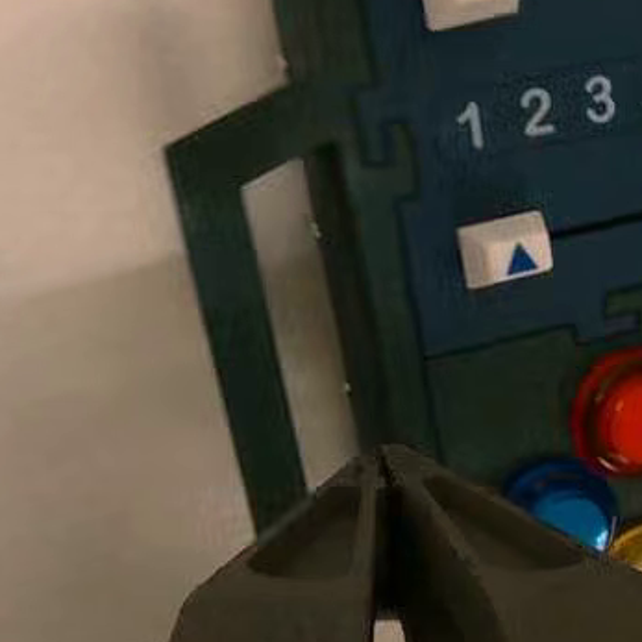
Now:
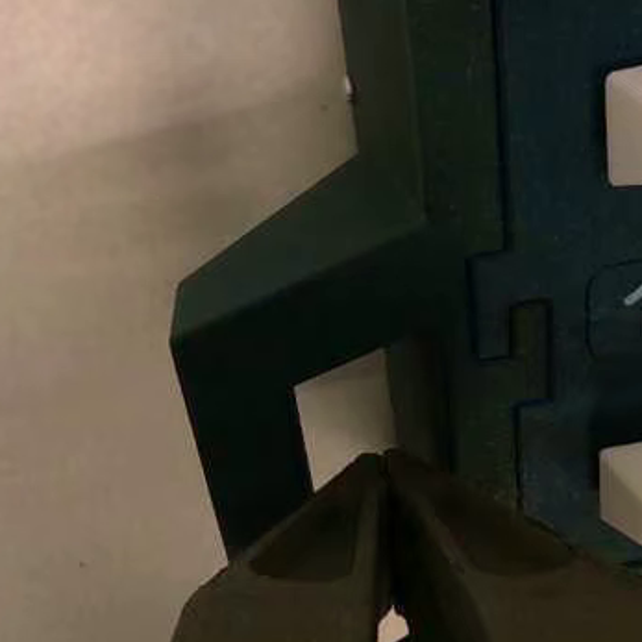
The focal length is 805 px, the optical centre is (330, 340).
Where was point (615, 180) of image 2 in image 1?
[432, 27]
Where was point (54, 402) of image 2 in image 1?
[68, 337]
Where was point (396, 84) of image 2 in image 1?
out of view
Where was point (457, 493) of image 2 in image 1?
on the gripper
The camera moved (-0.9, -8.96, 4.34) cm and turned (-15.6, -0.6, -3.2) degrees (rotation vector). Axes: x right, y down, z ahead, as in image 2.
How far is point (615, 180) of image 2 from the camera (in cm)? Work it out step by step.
In image 1: (432, 27)
Lens distortion: small
Corrected for the turn = (432, 27) rotated by (15.6, 0.6, 3.2) degrees = (485, -256)
Disparity in y = -256 - 180 = -436 px
Pixels from centre = -256 - 340 = -596 px
Depth = (focal length * move down - pixels from centre * move ahead) / disparity = (805 * (-8.96) - (-596) * 4.34) / (-436) = (-7212.8 - (-2586.64)) / (-436) = -4626.16 / (-436) = 10.6 cm
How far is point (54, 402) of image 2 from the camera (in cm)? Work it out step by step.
In image 1: (68, 337)
Lens distortion: small
Corrected for the turn = (68, 337) rotated by (15.6, 0.6, 3.2) degrees = (73, 97)
Disparity in y = 97 - 402 = -305 px
Pixels from centre = 97 - 340 = -243 px
Depth = (focal length * move down - pixels from centre * move ahead) / disparity = (805 * (-8.96) - (-243) * 4.34) / (-305) = (-7212.8 - (-1054.62)) / (-305) = -6158.18 / (-305) = 20.2 cm
